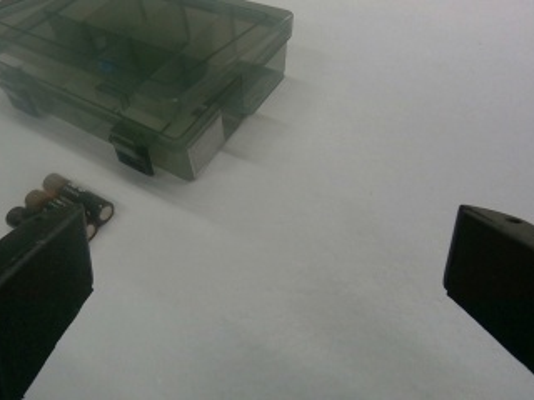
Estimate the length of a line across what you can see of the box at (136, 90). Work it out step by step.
Physical span ~ 19.3 cm
Edge pixels: (4, 90), (271, 90)
Span in the image = 271 - 4 = 267 px
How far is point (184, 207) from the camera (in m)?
0.222
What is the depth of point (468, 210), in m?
0.085
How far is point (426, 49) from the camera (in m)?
0.289
